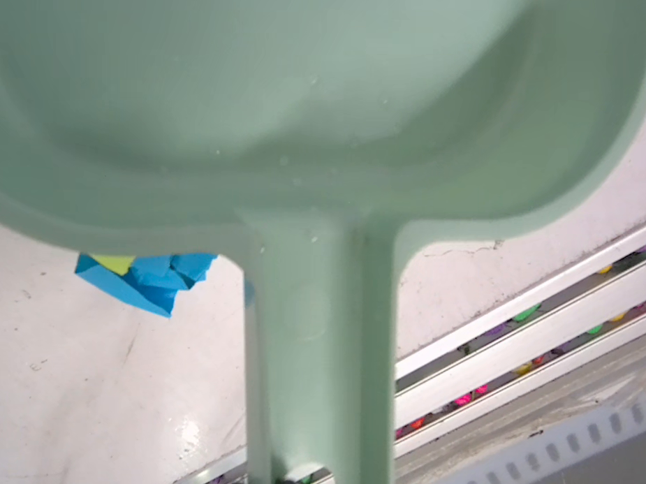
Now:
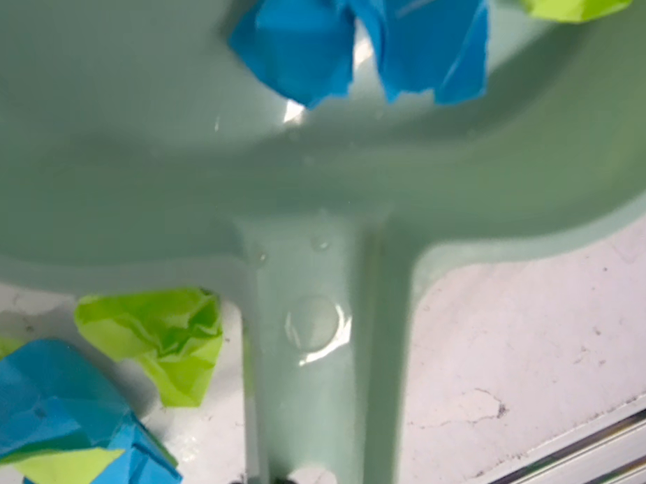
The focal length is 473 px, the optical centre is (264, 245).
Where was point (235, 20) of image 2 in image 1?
out of view
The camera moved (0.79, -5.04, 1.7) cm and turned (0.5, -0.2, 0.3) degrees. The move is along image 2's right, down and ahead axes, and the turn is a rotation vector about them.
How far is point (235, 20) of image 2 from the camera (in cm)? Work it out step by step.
Same point in image 1: out of view, so can't triangulate
Depth ≈ 8.3 cm
